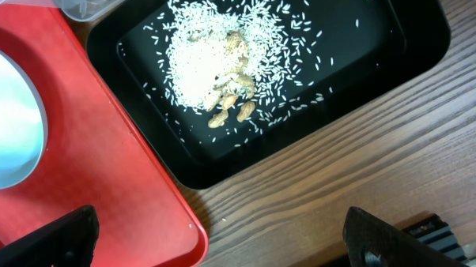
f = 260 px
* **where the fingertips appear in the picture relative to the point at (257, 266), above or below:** Above
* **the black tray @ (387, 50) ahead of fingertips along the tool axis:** 18.3 centimetres
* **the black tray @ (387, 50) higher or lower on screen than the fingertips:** Higher
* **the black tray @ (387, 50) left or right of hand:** Right
